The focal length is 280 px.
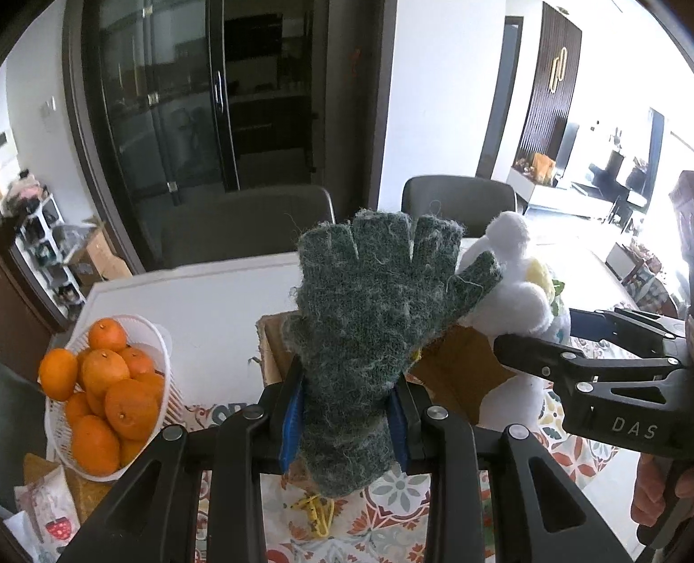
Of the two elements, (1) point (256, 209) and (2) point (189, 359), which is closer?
(2) point (189, 359)

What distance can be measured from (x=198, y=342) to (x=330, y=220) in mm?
333

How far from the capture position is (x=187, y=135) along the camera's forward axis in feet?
3.370

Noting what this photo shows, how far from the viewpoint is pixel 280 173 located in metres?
2.430

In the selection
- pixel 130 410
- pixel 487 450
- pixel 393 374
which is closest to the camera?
pixel 487 450

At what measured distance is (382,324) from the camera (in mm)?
97

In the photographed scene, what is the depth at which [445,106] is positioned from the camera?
1089 mm

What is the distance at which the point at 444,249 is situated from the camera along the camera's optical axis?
0.100 metres

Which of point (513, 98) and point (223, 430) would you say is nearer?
point (223, 430)

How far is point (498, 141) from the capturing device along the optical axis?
7.689 feet

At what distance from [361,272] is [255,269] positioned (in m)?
0.440

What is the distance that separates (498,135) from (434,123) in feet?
5.990

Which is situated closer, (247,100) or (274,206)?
(274,206)

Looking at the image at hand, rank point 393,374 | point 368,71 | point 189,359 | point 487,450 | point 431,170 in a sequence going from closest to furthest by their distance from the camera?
point 487,450 → point 393,374 → point 189,359 → point 368,71 → point 431,170

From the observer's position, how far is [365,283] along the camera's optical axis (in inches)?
4.02

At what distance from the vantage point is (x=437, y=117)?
1.134m

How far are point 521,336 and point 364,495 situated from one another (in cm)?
26.3

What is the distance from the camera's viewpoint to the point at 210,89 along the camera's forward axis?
35.48 inches

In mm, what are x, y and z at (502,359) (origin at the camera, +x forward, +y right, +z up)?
(120, 79, -39)

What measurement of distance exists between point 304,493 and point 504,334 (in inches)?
11.04

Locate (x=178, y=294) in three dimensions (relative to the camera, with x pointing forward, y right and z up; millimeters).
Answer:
(450, -318, -21)

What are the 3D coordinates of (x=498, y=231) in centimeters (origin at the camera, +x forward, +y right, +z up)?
(11.8, 7.3, 2.5)

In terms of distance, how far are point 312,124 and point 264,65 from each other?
2.046 metres
